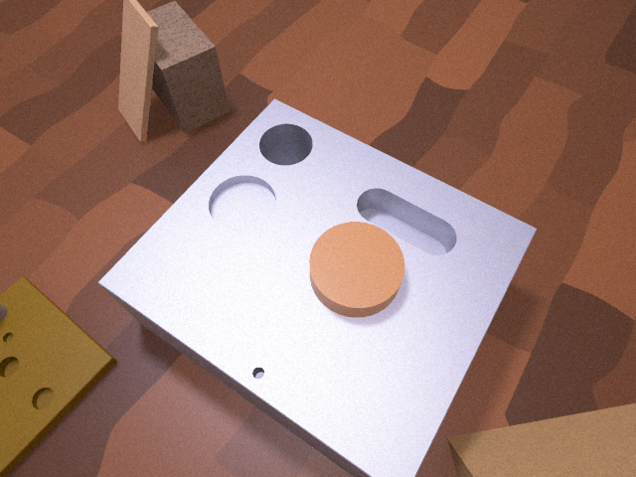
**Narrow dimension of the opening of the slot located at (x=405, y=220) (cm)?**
2.5

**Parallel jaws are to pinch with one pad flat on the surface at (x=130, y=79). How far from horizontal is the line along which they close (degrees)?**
24

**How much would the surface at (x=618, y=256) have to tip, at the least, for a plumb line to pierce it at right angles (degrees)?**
0

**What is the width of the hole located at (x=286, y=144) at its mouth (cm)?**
3.4

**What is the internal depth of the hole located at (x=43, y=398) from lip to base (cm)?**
0.5

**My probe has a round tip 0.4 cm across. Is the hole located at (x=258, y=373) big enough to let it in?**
yes

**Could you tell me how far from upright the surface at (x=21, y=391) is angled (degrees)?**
90

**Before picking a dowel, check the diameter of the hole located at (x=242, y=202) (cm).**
4.0

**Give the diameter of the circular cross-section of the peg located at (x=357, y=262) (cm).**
5.0

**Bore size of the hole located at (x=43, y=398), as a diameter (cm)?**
1.3

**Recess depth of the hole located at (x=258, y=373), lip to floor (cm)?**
1.1

